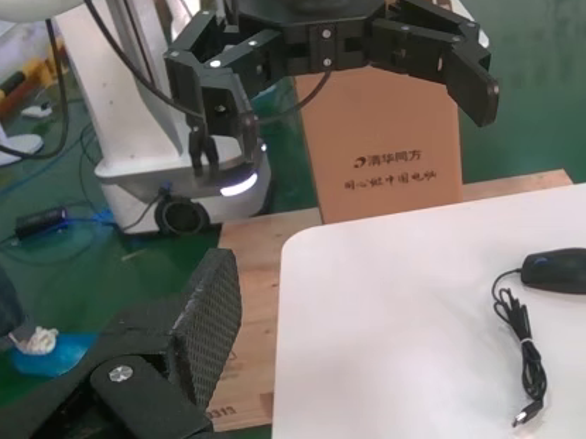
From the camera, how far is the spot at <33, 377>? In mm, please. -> ~1949mm
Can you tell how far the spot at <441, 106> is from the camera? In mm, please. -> ~1385mm
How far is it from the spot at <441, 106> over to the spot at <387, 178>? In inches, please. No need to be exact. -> ~9in
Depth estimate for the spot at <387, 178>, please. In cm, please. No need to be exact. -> ~149cm
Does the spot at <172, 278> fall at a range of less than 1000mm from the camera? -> no
